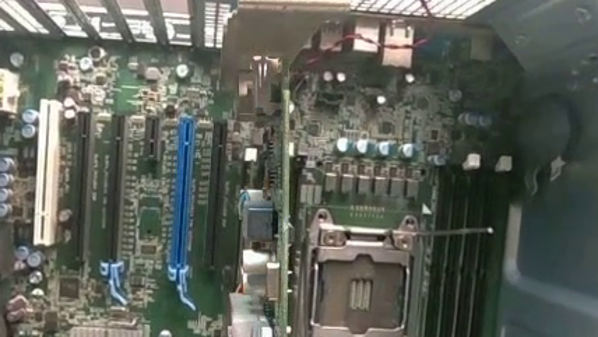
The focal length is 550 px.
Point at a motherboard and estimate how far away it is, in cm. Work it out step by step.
Location: (136, 182)
Opposite edges: (16, 252), (497, 234)
Size in the image = sqrt((497 - 16)^2 + (252 - 234)^2) = 481 px
Physical size: about 30.1 cm
Distance = focal length * physical size / size in the image = 550 * 30.1 / 481 = 34.4 cm
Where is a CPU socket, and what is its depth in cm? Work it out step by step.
Location: (354, 304)
Opposite edges: (298, 289), (409, 293)
Size in the image = sqrt((409 - 298)^2 + (293 - 289)^2) = 111 px
Physical size: about 7.1 cm
Distance = focal length * physical size / size in the image = 550 * 7.1 / 111 = 35.2 cm
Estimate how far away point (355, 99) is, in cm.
34.1
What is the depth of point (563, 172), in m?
0.301
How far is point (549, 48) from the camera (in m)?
0.267
